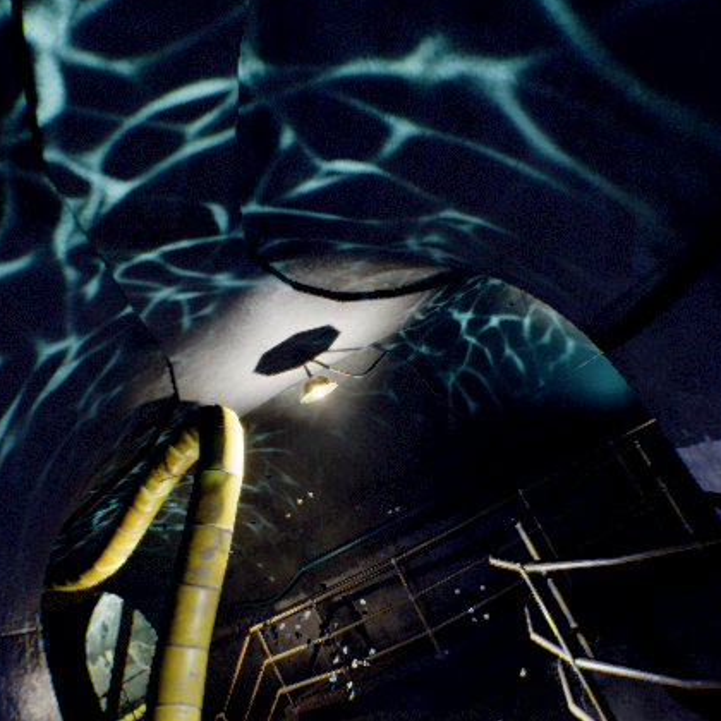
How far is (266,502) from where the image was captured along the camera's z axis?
349 inches

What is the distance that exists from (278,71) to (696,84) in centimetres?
184

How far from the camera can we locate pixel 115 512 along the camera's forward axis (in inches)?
333

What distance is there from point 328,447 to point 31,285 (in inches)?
215

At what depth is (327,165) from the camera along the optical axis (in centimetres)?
329

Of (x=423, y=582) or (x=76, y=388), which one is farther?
(x=423, y=582)

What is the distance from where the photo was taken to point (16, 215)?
2.73 metres

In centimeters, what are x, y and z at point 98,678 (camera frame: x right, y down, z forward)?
(-887, 1084, 1783)

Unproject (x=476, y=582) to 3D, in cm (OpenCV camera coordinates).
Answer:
(173, 333, 781)

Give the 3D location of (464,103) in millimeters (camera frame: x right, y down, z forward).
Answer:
(513, -1232, 2824)

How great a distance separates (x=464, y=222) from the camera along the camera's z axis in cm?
353

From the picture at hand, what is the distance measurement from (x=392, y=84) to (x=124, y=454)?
5.14 meters

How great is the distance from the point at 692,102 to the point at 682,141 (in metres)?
0.16

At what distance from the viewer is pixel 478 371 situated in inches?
329

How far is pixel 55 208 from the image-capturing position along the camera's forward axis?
2876mm

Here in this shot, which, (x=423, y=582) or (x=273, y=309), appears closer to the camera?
(x=273, y=309)

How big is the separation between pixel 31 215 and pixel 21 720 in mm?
3075

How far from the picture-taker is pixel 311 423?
7876 millimetres

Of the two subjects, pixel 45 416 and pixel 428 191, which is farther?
pixel 45 416

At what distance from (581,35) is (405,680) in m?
6.83

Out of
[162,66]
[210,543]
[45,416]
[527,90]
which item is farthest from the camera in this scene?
[210,543]

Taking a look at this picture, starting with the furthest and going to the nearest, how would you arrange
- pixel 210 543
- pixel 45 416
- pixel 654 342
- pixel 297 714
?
1. pixel 297 714
2. pixel 210 543
3. pixel 45 416
4. pixel 654 342

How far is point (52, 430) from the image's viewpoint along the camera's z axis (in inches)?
158
